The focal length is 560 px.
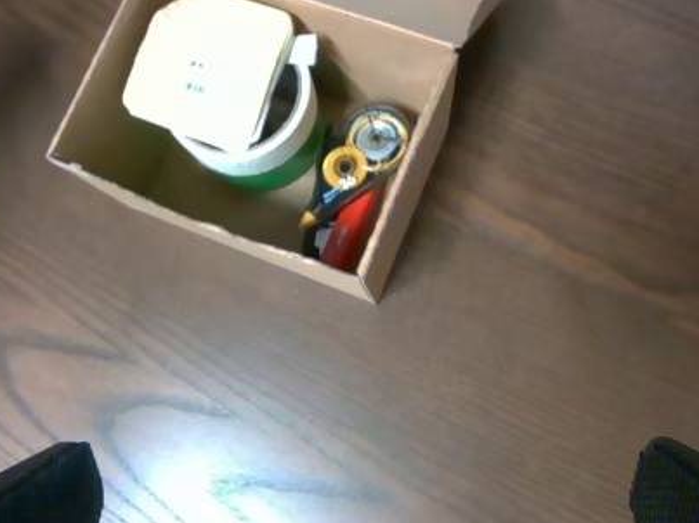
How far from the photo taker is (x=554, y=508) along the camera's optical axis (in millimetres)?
337

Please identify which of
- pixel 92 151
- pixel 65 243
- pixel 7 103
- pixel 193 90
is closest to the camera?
pixel 193 90

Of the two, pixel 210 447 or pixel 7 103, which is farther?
pixel 7 103

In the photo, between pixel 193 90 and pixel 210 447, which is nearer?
pixel 193 90

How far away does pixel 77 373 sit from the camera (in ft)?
1.283

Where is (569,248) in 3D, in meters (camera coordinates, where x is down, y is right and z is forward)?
(-0.008, 0.146, 0.368)

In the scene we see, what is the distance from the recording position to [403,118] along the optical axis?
0.358 metres

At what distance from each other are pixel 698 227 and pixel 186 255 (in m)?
0.345

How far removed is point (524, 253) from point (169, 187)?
25.4 centimetres

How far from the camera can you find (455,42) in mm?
294

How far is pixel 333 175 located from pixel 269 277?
8.6 cm

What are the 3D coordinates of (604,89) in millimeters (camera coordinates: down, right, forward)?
(-120, 177, 388)

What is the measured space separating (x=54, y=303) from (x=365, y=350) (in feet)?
0.737

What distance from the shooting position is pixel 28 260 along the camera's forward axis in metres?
0.412

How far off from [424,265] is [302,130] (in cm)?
11.9

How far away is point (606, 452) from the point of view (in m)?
0.340

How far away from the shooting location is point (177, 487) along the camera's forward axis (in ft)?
1.205

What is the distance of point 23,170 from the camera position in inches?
16.81

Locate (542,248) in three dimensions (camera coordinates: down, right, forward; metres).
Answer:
(-0.008, 0.128, 0.370)

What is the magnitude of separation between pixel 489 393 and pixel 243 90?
236 mm

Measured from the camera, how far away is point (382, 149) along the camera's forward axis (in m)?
0.355

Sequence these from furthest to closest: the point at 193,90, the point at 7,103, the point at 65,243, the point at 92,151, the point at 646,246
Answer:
the point at 7,103, the point at 65,243, the point at 646,246, the point at 92,151, the point at 193,90

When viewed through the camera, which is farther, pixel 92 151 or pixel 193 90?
pixel 92 151
